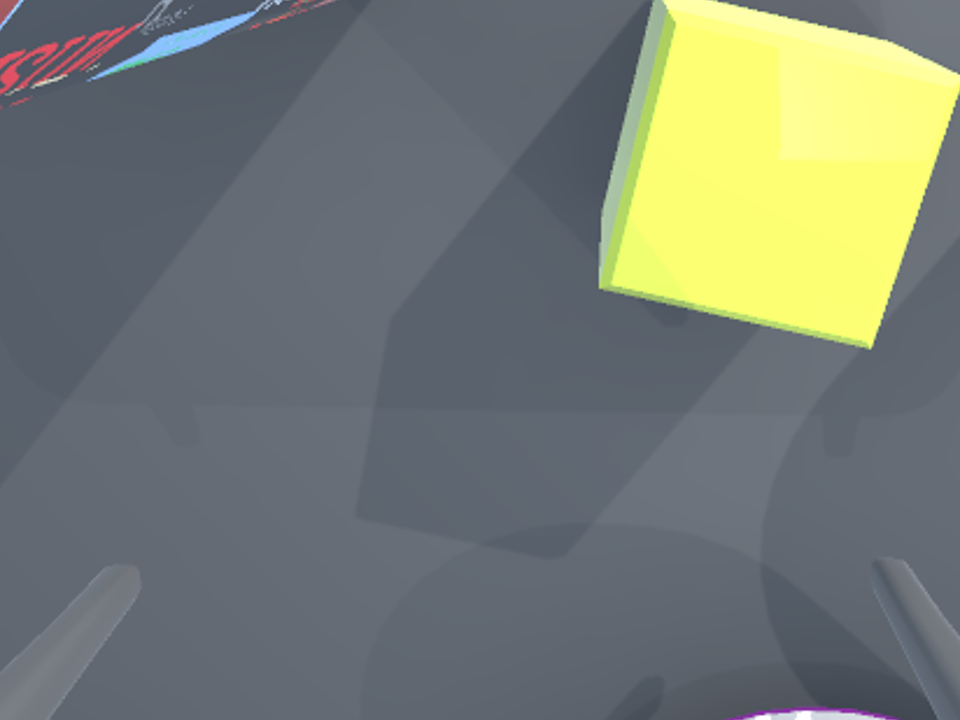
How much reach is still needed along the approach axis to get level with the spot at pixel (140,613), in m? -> Roughly 0.032 m ahead of the tips.
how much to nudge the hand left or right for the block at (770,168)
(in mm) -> For the block at (770,168): 31 mm right.
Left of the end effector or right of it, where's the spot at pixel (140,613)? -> Left.
